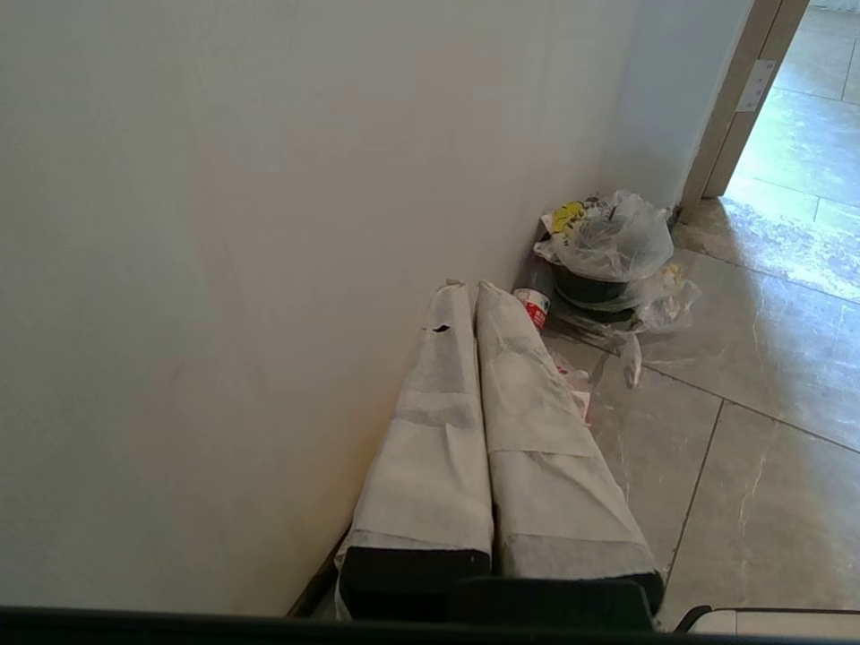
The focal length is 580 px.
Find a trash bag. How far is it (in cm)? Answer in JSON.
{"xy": [613, 245], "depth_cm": 89.2}
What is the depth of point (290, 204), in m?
0.394
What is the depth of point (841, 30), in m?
2.154
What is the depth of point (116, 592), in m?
0.394
